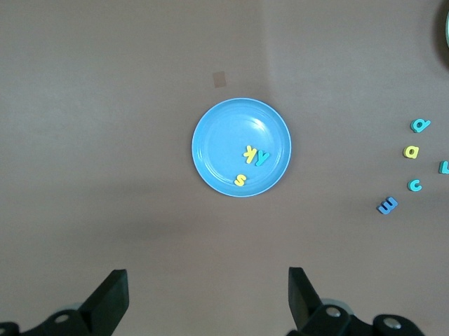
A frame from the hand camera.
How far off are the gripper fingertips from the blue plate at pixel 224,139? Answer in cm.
41.1

